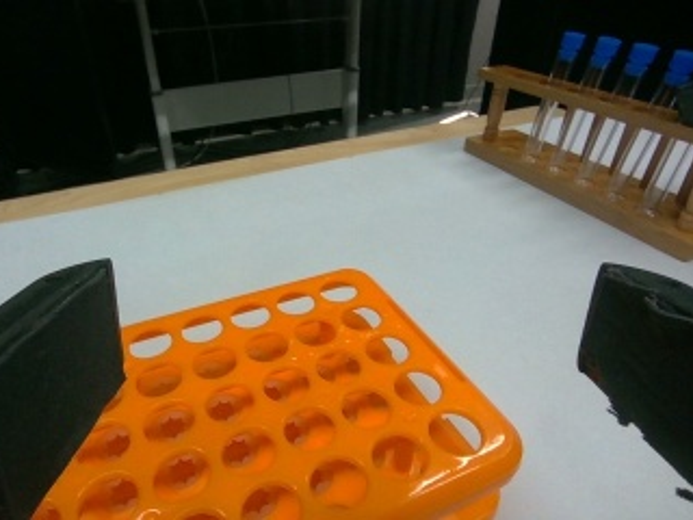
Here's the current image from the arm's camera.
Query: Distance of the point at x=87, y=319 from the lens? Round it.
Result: The estimated depth of the point at x=87, y=319 from the camera is 0.07 m.
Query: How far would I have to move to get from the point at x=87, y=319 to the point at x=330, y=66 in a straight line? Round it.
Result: Measured point to point, the point at x=87, y=319 and the point at x=330, y=66 are 2.39 m apart.
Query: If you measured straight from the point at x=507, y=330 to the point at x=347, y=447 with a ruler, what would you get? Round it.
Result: A string stretched from the point at x=507, y=330 to the point at x=347, y=447 would measure 0.16 m.
